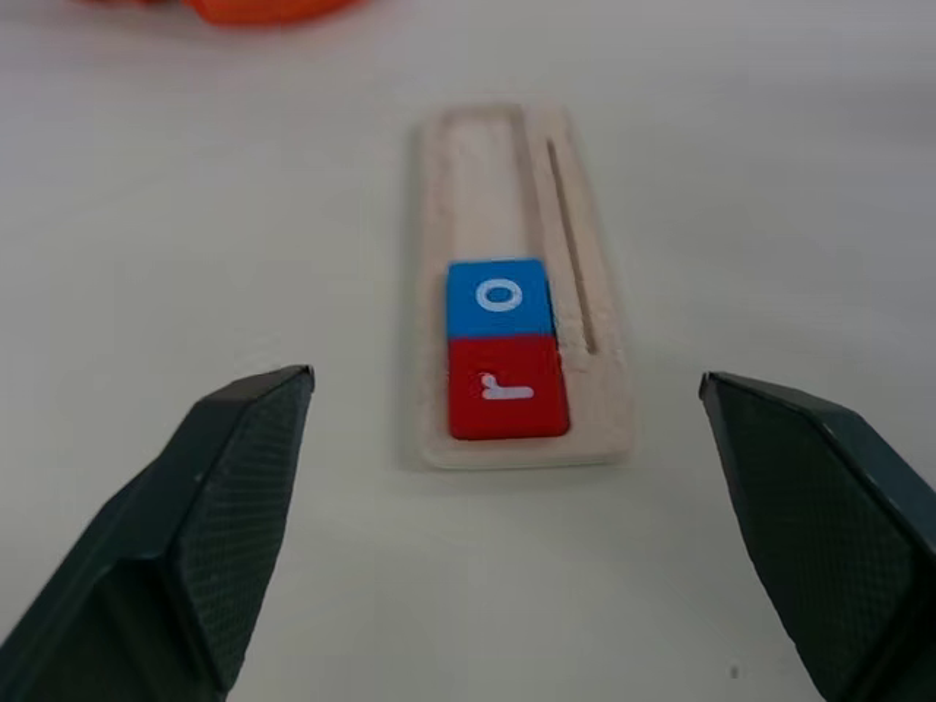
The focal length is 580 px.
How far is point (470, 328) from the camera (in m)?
0.177
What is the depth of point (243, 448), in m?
0.071
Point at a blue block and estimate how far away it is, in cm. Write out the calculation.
Pixel: (495, 299)
Edge pixels: (446, 301), (547, 296)
Apparent size = √((547 − 446)² + (301 − 296)²) = 101 px
Real size ≈ 3.2 cm
Distance from the camera = focal length × real size / apparent size = 580 × 3.2 / 101 = 18.4 cm
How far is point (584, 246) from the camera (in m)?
0.206
